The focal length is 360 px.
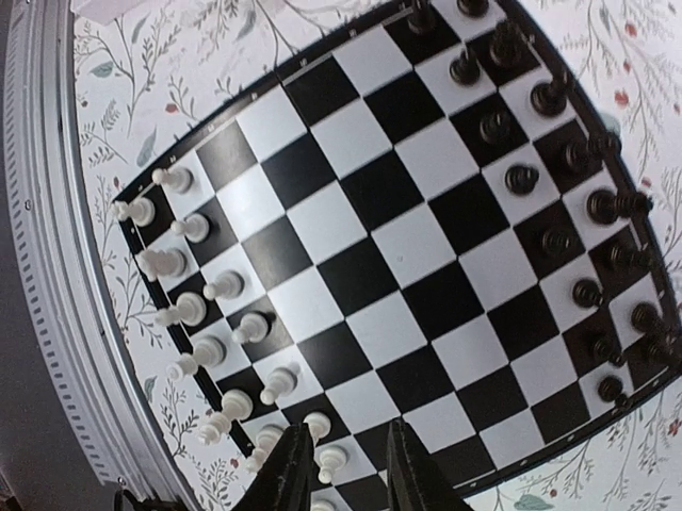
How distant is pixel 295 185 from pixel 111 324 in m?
0.190

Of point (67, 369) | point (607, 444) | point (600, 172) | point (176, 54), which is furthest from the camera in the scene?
point (67, 369)

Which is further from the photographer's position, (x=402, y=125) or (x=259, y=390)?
(x=259, y=390)

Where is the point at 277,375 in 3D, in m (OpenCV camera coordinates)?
(-0.036, 0.067, 0.190)

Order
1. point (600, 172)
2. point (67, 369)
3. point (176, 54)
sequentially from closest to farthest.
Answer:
point (600, 172)
point (176, 54)
point (67, 369)

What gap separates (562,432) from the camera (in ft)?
0.545

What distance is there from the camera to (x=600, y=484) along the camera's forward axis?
0.176 metres

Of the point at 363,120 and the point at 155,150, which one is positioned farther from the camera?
the point at 155,150

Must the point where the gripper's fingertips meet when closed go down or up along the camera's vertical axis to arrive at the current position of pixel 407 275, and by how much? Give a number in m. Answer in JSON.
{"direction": "up", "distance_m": 0.041}

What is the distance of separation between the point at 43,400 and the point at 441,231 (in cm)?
42.0

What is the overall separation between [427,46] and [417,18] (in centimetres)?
1.8

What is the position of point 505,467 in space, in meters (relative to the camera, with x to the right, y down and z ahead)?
(0.096, 0.127, 0.174)

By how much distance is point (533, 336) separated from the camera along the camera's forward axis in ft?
0.546

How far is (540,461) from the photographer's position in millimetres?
169

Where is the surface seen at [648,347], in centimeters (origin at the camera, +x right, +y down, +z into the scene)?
(17.3, 5.4, 15.1)

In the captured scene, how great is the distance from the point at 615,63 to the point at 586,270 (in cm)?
13.2

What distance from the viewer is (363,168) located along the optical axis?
17.8 cm

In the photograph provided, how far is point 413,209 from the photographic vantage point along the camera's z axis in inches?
6.86

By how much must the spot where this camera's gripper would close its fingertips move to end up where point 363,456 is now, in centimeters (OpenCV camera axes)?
(1.1, 6.7, 9.7)

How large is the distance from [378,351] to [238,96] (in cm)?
16.1

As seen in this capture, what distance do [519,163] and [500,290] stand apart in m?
0.063

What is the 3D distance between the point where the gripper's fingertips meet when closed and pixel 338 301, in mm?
96

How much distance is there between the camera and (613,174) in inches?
5.94

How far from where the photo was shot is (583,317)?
0.525 feet

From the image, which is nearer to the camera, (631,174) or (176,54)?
(631,174)

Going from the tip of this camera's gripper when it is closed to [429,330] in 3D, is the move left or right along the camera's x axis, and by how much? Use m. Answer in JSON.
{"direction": "right", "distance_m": 0.043}

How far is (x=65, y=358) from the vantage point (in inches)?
10.16
